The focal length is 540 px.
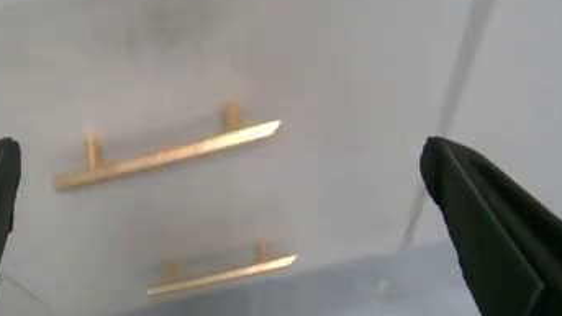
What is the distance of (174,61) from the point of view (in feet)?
1.103

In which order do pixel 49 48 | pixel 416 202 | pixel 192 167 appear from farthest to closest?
pixel 416 202, pixel 192 167, pixel 49 48

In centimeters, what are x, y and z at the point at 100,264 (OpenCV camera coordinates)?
(-18.5, 11.0, 52.8)

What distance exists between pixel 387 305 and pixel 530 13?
1.634 ft

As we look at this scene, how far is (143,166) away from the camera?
15.57 inches

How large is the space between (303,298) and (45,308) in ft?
1.227

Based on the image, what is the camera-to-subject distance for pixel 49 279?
1.726ft

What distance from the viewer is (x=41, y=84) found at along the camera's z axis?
1.042ft

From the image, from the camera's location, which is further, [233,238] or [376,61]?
[233,238]

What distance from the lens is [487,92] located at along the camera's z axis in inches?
18.17

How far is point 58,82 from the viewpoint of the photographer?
320mm

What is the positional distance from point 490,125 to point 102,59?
0.345 m

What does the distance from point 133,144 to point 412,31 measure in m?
0.209

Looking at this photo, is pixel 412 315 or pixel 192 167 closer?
pixel 192 167

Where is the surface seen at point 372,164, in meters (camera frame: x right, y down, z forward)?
(0.079, 0.006, 0.506)

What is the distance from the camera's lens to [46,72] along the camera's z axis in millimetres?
312

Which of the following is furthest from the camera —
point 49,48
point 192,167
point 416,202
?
point 416,202

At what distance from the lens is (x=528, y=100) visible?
490 millimetres

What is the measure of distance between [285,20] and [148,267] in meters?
0.333

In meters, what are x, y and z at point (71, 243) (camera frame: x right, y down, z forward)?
(-0.196, 0.080, 0.477)

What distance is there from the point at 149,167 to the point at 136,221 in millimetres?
97

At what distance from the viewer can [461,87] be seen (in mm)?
447
